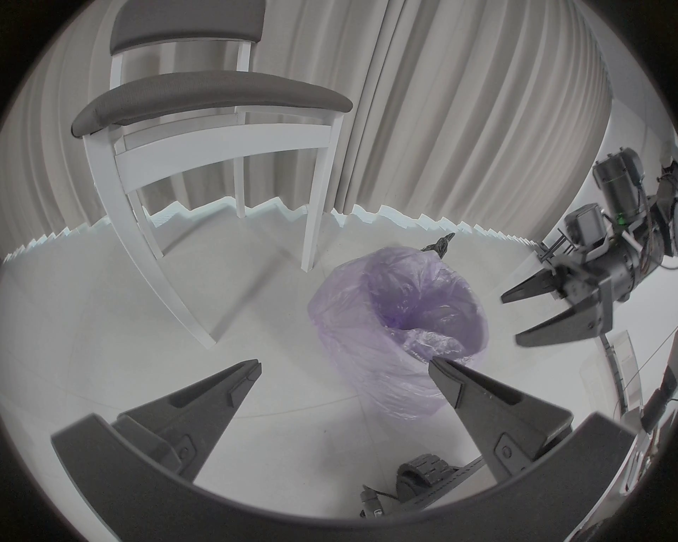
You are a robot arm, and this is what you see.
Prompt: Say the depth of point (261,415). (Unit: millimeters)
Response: 286 millimetres.

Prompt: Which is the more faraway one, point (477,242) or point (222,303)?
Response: Point (477,242).

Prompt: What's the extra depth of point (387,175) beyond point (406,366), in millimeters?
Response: 537 millimetres.

